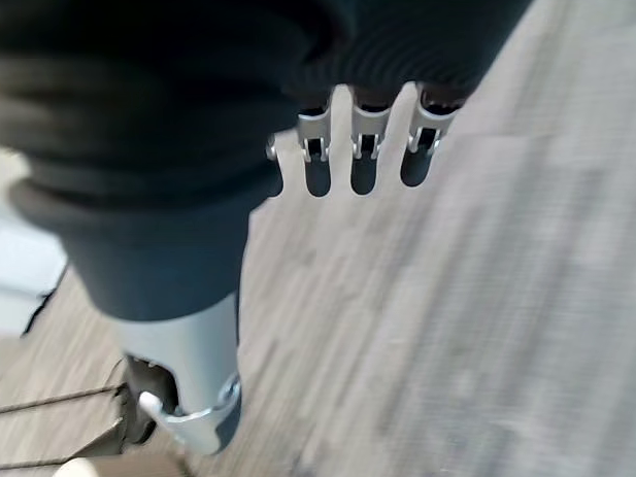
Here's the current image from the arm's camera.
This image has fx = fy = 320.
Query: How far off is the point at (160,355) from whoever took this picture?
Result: The point at (160,355) sits about 6.1 centimeters away.
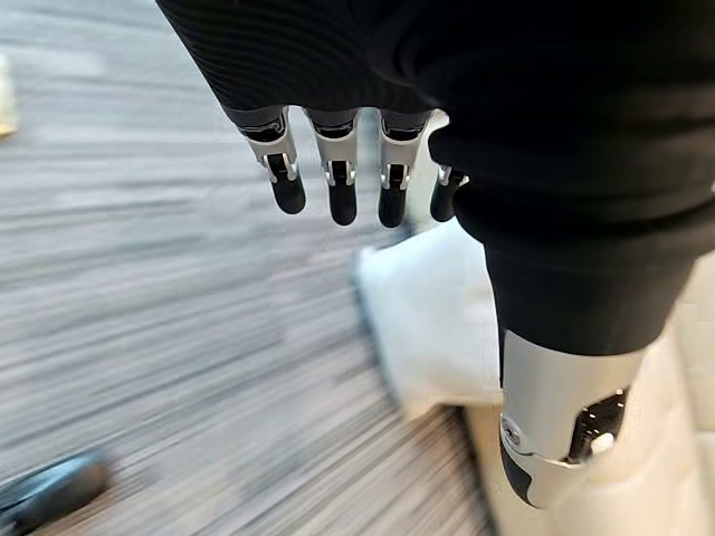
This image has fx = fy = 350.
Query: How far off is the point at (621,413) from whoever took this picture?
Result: The point at (621,413) sits about 6.9 centimeters away.
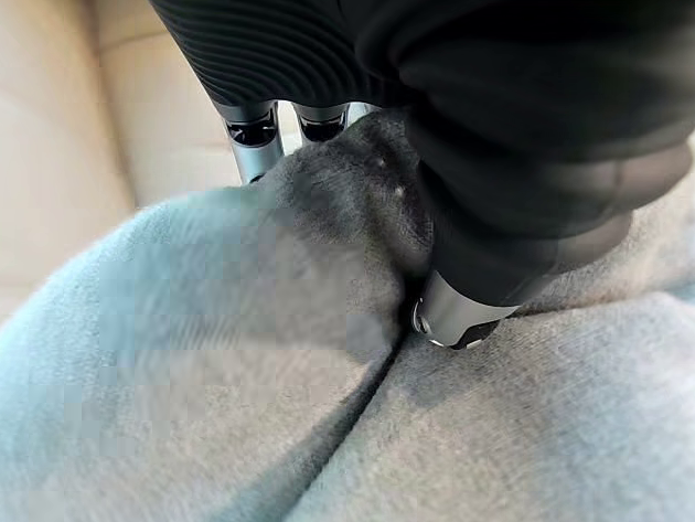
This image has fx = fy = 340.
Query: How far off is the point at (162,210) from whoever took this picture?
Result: The point at (162,210) sits about 9.2 centimeters away.
